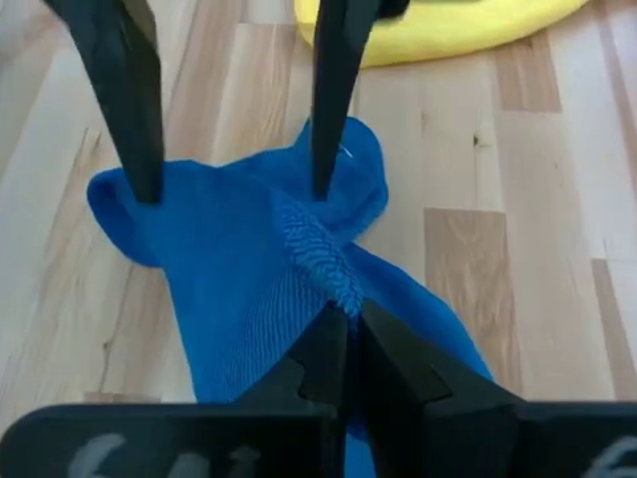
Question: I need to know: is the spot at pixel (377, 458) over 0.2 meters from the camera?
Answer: No

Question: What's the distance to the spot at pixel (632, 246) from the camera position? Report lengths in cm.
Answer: 24.0 centimeters

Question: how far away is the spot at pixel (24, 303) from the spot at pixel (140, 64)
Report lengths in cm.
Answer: 18.6 centimeters

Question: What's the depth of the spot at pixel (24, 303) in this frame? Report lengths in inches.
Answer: 9.2 inches

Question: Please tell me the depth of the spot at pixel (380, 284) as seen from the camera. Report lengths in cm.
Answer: 22.7 centimeters

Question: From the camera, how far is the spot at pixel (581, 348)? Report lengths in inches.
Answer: 8.6 inches

